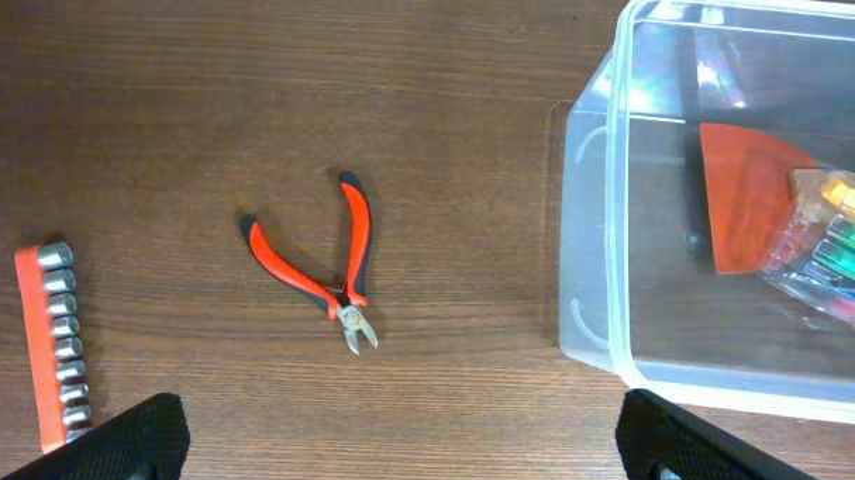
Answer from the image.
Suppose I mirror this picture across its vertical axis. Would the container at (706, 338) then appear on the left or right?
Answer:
left
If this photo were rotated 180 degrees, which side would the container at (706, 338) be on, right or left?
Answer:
left
